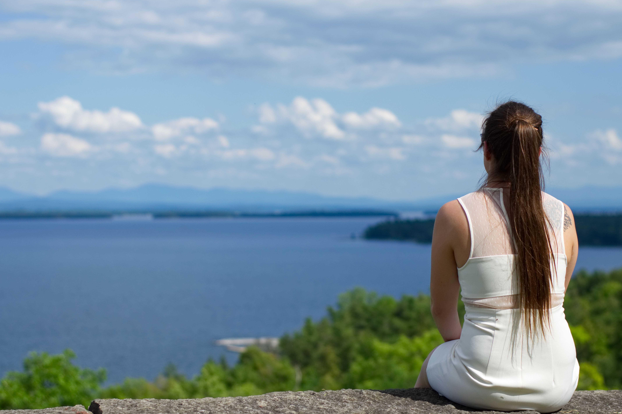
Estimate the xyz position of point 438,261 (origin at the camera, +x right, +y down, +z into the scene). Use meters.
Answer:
(0.64, 0.28, 2.91)

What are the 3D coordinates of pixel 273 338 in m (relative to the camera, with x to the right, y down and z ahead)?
(-4.28, 15.15, 66.37)

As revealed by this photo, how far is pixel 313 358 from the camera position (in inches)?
2080

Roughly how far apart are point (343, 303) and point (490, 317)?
7160cm

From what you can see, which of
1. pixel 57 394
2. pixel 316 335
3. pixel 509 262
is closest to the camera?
pixel 509 262

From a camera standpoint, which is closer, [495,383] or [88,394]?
[495,383]

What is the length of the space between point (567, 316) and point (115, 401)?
174 feet

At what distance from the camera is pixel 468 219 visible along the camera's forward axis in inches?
109

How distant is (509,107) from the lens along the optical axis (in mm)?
2922

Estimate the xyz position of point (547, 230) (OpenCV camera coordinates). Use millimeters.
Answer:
(1153, 115, 2807)

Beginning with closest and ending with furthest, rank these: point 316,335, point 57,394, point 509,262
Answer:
point 509,262
point 57,394
point 316,335

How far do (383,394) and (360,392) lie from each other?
0.14 metres

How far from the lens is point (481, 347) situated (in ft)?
9.13

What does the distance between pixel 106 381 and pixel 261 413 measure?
51.5 metres

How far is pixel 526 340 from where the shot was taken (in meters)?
2.77

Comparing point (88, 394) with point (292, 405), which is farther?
point (88, 394)

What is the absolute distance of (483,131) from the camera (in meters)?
3.05

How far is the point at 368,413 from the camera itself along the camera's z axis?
9.54 ft

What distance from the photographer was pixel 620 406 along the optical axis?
325 centimetres

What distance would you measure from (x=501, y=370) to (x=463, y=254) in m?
0.59

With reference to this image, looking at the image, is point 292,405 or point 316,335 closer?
point 292,405

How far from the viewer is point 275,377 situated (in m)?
46.2

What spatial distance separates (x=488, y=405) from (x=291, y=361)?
51834mm
